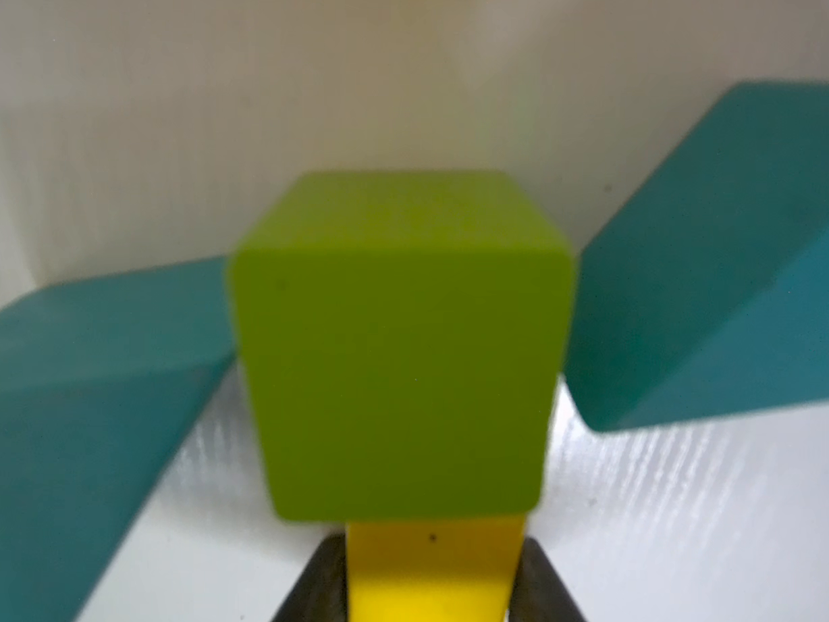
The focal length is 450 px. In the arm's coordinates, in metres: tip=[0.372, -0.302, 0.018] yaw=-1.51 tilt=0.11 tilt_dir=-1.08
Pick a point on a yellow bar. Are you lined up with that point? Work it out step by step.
Yellow bar: at (429, 575)
Going straight down, the gripper lands at: (432, 561)
Error right in the image ≈ -0.001 m
Error up in the image ≈ 0.014 m (measured parallel to the ground, though from here the point appears below the landing spot)
Image right, in the arm's axes = (cos(yaw), sin(yaw)) = (cos(-1.51), sin(-1.51)) = (0.061, -0.998)
Image up, in the arm's axes = (-sin(yaw), cos(yaw)) = (0.998, 0.061)
Move = error right · image right + error up · image up = -0.001 · (0.061, -0.998) + 0.014 · (0.998, 0.061) = (0.014, 0.002) m
New position = tip + move = (0.372, -0.302) + (0.014, 0.002) = (0.386, -0.300) m
Distance to move = √(0.014² + 0.002²) = 0.014 m
Lined up (within 0.02 m)? 0.014 < 0.02, so yes
